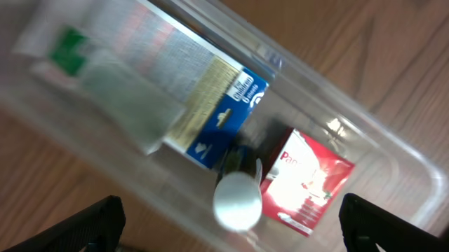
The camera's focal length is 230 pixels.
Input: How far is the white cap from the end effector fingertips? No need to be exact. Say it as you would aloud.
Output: Forty-one millimetres
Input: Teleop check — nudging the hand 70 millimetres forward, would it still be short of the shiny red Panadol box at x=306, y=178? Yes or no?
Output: Yes
